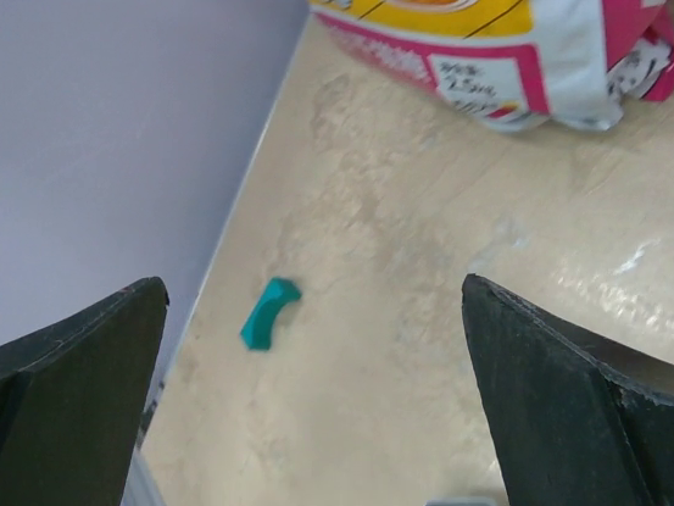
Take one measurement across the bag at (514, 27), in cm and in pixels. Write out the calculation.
Real size ~ 21.3 cm
Edges: (328, 27), (672, 27)
Apparent size = 672 - 328 = 344 px
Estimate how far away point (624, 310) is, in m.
0.31
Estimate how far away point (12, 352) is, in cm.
9.0
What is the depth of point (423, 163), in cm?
44.5
